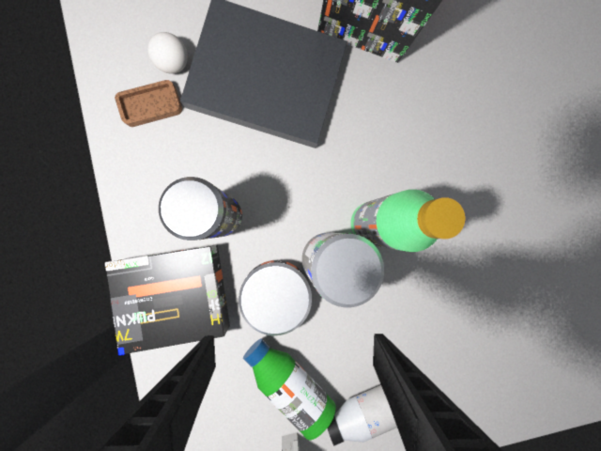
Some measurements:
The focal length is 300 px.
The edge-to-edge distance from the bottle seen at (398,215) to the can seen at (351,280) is 1.2 cm.
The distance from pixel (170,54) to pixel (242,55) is 8.0 cm.
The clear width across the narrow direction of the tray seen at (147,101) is 3.0 cm.
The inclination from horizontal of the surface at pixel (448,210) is 0 degrees.
